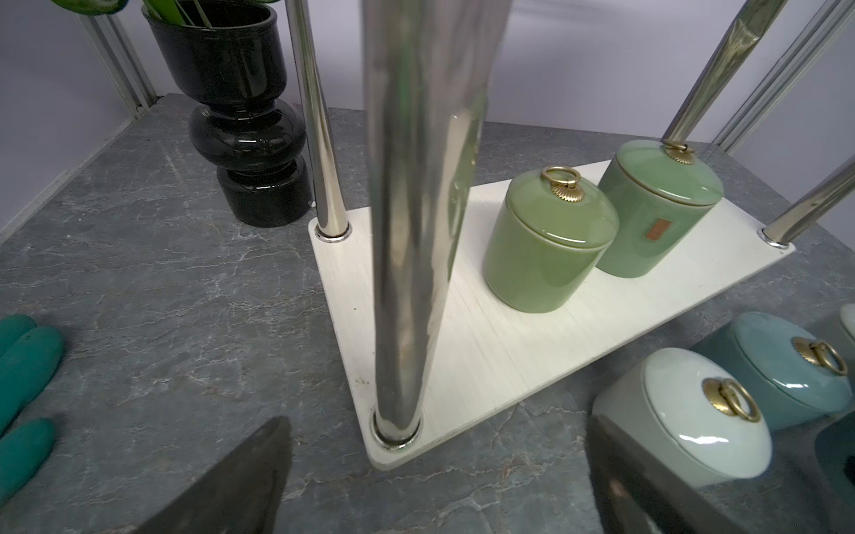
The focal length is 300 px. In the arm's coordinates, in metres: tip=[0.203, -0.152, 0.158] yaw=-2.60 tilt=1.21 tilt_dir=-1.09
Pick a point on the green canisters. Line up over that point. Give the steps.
Green canisters: pixel (545, 245)
Spot straight below the gripper: (398, 497)
Error right in the image ≈ 0.073 m
Error up in the image ≈ 0.103 m
Image right, in the arm's axes = (cos(yaw), sin(yaw)) = (cos(-2.60), sin(-2.60)) = (-0.857, -0.516)
Image up, in the arm's axes = (-sin(yaw), cos(yaw)) = (0.516, -0.857)
Move = error right * image right + error up * image up = 0.073 * (-0.857, -0.516) + 0.103 * (0.516, -0.857) = (-0.009, -0.126) m
New position = tip + move = (0.203, -0.152) + (-0.009, -0.126) = (0.194, -0.278) m
Distance to move = sqrt((-0.009)^2 + (-0.126)^2) = 0.126 m
Already lined up (within 0.02 m)? 0.126 >= 0.02, so no
